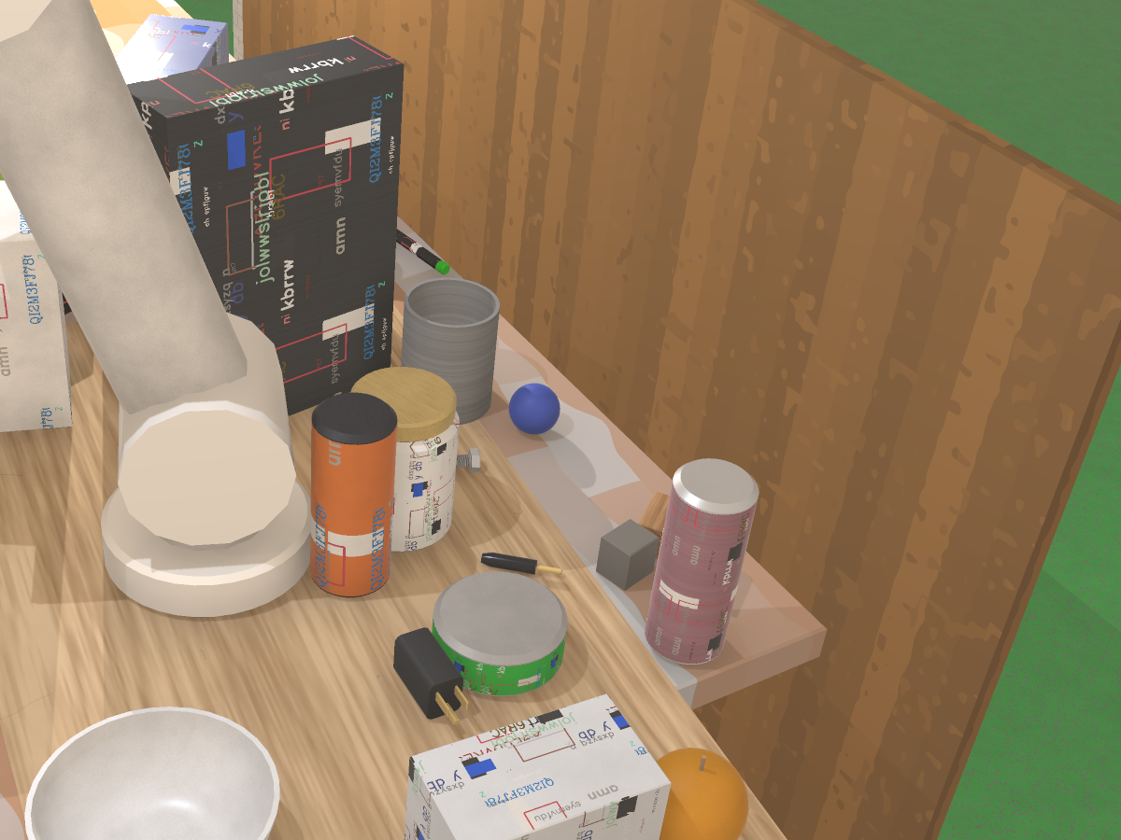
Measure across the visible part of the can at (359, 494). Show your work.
True size ≈ 5.1 cm
Opposite edges: (311, 494), (393, 495)
Apparent size = sqrt((393 - 311)^2 + (495 - 494)^2) = 82 px
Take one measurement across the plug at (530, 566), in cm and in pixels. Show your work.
True size ≈ 5.6 cm
Opposite edges: (481, 557), (562, 572)
Apparent size = sqrt((562 - 481)^2 + (572 - 557)^2) = 82 px
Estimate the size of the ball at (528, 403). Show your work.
True size ≈ 3.9 cm
Opposite edges: (516, 391), (552, 427)
Apparent size = sqrt((552 - 516)^2 + (427 - 391)^2) = 51 px
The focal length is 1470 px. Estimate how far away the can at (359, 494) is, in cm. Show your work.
Distance from the camera = focal length * true size / apparent size = 1470 * 5.1 / 82 = 91.4 cm
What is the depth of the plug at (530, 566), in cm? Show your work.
Distance from the camera = focal length * true size / apparent size = 1470 * 5.6 / 82 = 100.4 cm
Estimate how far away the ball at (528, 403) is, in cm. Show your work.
Distance from the camera = focal length * true size / apparent size = 1470 * 3.9 / 51 = 112.4 cm
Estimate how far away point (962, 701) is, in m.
1.186
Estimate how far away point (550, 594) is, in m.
0.945
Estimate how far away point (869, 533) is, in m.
1.234
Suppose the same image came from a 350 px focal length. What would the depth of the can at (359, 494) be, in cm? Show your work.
Distance from the camera = focal length * true size / apparent size = 350 * 5.1 / 82 = 21.8 cm
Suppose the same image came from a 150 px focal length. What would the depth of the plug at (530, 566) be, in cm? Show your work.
Distance from the camera = focal length * true size / apparent size = 150 * 5.6 / 82 = 10.2 cm
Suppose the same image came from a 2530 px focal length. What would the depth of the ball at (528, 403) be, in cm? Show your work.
Distance from the camera = focal length * true size / apparent size = 2530 * 3.9 / 51 = 193.5 cm
